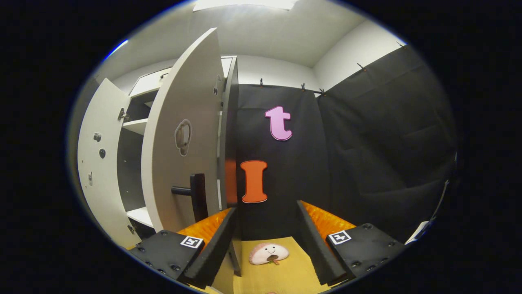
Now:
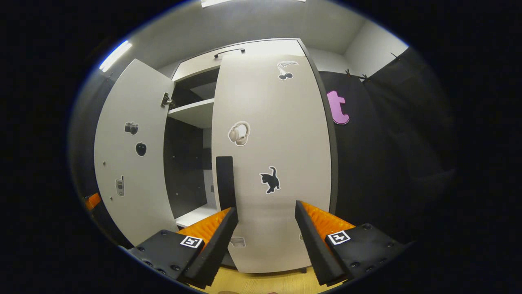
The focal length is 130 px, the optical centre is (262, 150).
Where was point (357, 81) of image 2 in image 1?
[310, 95]
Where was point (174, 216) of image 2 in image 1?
[125, 209]
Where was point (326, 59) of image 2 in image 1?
[292, 73]
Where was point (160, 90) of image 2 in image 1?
[119, 105]
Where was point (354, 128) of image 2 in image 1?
[296, 144]
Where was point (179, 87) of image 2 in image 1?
[134, 102]
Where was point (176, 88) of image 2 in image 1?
[131, 103]
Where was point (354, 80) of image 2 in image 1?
[308, 94]
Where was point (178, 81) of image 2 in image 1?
[134, 97]
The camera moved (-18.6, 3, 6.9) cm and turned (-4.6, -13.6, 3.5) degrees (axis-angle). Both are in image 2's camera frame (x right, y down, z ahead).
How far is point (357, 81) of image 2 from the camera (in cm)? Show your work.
Same point in image 1: (310, 95)
Lens distortion: too large to triangulate
Depth by eye ≈ 69.6 cm
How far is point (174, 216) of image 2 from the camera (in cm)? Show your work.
Same point in image 1: (125, 209)
Lens distortion: too large to triangulate
Depth by eye ≈ 36.6 cm
